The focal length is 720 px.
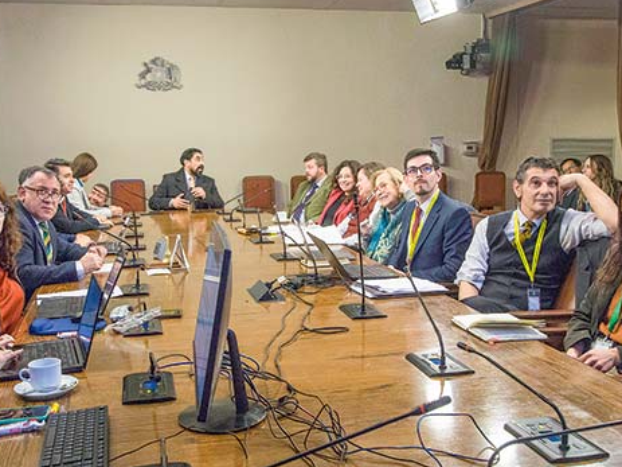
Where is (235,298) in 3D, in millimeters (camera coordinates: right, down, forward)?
(-286, 245, 2708)

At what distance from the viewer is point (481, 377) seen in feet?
5.73

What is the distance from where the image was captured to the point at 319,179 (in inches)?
264

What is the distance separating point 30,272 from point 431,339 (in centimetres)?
184

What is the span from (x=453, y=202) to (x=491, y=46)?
553 centimetres

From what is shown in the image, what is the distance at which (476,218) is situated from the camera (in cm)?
471

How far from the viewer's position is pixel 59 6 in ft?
24.8

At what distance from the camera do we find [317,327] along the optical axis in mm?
2237

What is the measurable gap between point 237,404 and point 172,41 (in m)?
6.97

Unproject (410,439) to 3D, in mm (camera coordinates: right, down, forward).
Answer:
(195, 403, 1399)

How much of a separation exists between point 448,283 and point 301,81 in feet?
17.3

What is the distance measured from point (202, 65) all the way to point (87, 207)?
2483mm

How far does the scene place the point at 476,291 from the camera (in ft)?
10.6

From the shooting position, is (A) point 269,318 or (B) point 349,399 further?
(A) point 269,318

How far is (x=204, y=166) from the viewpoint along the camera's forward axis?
8.10 metres

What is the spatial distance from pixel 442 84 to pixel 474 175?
3.86ft

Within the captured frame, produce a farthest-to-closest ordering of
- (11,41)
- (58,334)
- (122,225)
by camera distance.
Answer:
(11,41) → (122,225) → (58,334)

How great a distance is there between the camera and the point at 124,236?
4505 mm

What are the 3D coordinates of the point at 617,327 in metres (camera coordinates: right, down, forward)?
(1.01, 0.31, 2.38)

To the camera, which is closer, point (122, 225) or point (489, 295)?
point (489, 295)

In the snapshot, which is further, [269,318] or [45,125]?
[45,125]

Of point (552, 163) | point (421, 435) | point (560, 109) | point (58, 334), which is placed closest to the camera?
point (421, 435)

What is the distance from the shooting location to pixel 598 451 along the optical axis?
51.6 inches
